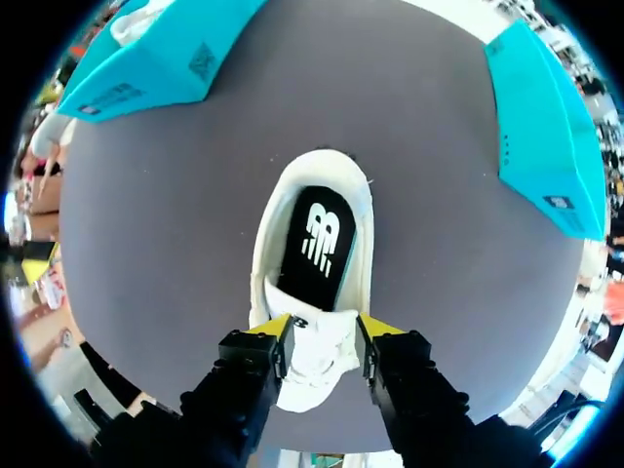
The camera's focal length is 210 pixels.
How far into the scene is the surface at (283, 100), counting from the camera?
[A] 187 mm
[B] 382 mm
A
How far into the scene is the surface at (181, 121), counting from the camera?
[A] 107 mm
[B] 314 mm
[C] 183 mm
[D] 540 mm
C
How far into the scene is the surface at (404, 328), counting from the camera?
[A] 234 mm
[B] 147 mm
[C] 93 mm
A
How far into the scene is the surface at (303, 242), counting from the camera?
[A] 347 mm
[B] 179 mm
B
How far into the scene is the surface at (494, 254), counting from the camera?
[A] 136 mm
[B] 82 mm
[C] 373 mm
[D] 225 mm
D
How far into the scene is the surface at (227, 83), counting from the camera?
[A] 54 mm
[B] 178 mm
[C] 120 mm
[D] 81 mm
B
